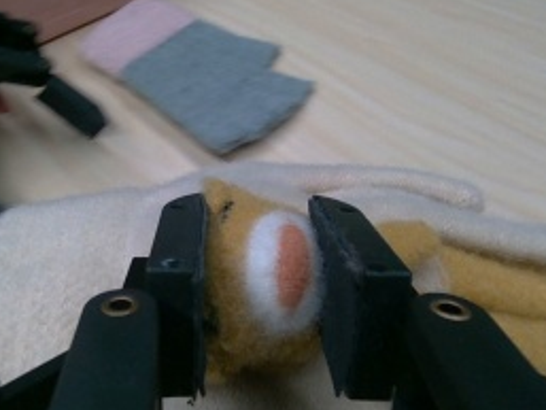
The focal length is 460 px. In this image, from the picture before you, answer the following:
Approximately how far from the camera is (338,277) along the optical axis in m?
0.087

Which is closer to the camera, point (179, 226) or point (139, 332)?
point (139, 332)

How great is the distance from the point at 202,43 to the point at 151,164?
103 millimetres

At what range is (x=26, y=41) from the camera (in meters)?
0.240

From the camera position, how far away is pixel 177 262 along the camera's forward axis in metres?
0.075

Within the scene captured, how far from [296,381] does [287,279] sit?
1.07 inches

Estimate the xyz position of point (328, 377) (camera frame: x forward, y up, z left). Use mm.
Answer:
(107, -39, -12)

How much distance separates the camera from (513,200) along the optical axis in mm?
258

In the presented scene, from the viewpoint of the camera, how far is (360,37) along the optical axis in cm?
34.3

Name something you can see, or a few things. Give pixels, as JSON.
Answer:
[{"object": "cream glove", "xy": [64, 275]}]

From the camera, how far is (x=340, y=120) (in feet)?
0.951

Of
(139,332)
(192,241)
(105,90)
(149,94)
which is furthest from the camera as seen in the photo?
(105,90)

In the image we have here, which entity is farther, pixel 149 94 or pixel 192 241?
pixel 149 94

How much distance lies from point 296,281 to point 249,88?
8.43 inches

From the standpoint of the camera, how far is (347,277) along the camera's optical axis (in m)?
0.082

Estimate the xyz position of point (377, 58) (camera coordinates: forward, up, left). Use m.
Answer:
(0.328, 0.101, -0.070)

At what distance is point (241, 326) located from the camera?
93 millimetres

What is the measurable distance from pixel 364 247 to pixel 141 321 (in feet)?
0.137
